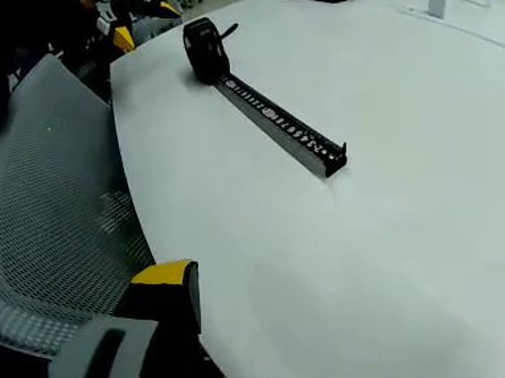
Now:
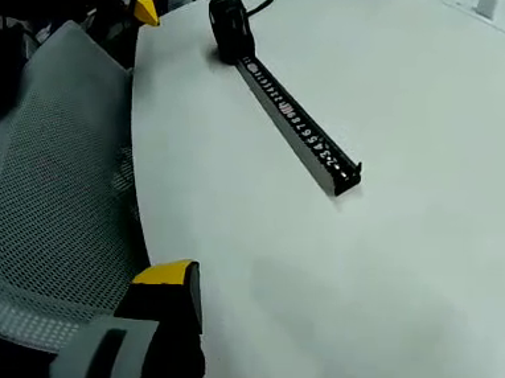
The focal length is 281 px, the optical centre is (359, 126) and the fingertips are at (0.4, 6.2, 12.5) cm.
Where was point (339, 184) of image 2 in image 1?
[329, 165]
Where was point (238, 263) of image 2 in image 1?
[233, 267]
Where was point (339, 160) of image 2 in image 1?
[325, 146]
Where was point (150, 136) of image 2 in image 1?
[138, 146]
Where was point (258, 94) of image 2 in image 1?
[239, 105]
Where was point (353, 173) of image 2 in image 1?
[340, 154]
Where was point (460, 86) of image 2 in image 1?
[424, 78]
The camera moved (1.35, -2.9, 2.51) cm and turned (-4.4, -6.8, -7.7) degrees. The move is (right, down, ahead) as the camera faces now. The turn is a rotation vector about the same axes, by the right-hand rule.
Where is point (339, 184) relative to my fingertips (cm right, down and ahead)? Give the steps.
Match in image 1: (329, 165)
Lens distortion: small
Without the rotation = (329, 165) rotated by (4.4, 6.8, 7.7) degrees = (359, 141)
Shift in y = 141 − 184 = -43 px
Pixels from centre = 141 − 126 = 15 px
Depth = (focal length × move down − pixels from centre × move ahead) ÷ shift = (281 × (-2.9) − 15 × 2.51) ÷ (-43) = (-814.9 − 37.65) ÷ (-43) = -852.55 ÷ (-43) = 19.8 cm
Right of the camera = (x − centre x) × depth ÷ focal length = (339 − 359) × 19.8 ÷ 281 = -1.4 cm
Down from the camera = (y − centre y) × depth ÷ focal length = (184 − 126) × 19.8 ÷ 281 = 4.1 cm
Offset = (right, down, depth) − fingertips = (-1.4, 4.1, 19.8) − (0.4, 6.2, 12.5) = (-1.8, -2.1, 7.3) cm
Between the fingers? no
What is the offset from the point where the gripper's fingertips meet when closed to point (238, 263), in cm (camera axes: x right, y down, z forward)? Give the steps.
Match in image 1: (233, 267)
Lens distortion: too large to triangulate
Depth ≈ 16.7 cm
Right of the camera ≈ -8.5 cm
Down from the camera ≈ 9.6 cm
Offset = (right, down, depth) − fingertips = (-8.5, 9.6, 16.7) − (0.4, 6.2, 12.5) = (-8.9, 3.4, 4.2) cm
Between the fingers? no
